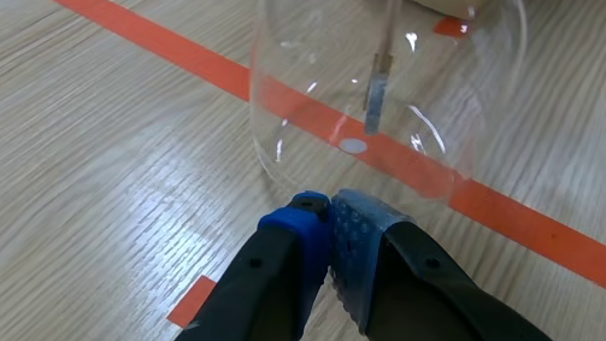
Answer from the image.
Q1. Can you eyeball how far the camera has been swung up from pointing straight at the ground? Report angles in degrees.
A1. 39

